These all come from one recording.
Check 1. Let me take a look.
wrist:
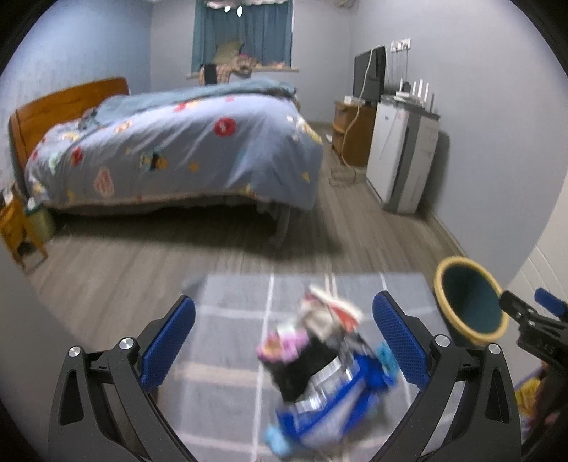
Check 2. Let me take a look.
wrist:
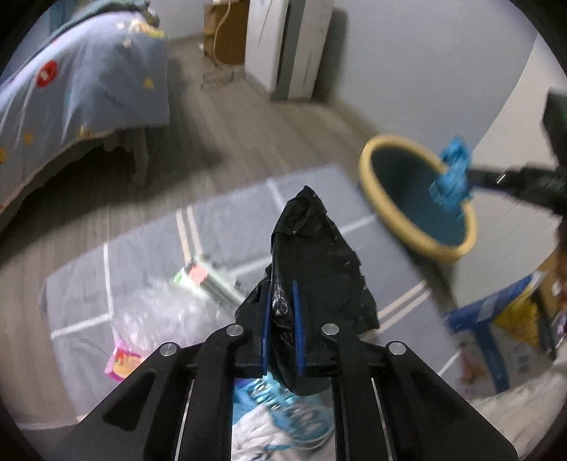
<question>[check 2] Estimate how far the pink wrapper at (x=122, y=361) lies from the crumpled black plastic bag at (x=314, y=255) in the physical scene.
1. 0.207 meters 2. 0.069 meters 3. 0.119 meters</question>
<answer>1.</answer>
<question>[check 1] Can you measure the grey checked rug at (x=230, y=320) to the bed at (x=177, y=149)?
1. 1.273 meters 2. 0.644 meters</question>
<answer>2.</answer>
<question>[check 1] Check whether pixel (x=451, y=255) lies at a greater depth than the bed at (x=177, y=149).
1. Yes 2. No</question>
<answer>1.</answer>
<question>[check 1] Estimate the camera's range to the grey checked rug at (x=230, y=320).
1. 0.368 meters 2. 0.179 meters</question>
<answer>1.</answer>
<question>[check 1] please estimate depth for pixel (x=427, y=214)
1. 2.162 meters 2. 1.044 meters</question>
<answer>2.</answer>
